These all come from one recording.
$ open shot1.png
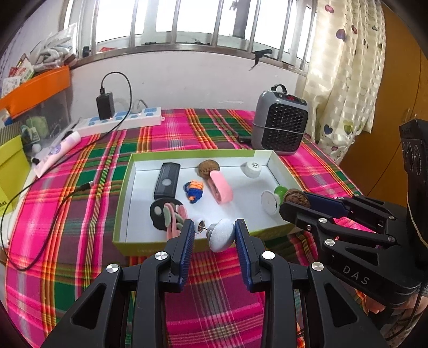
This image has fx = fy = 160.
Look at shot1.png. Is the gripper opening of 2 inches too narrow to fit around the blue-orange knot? Nope
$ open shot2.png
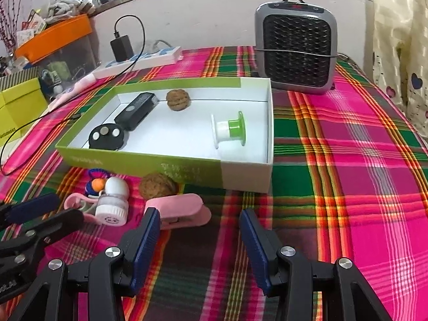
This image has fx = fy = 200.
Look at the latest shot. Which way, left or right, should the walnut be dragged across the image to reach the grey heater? Right
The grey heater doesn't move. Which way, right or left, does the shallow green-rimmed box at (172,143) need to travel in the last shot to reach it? Right
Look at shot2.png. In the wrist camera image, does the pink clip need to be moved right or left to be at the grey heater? Right
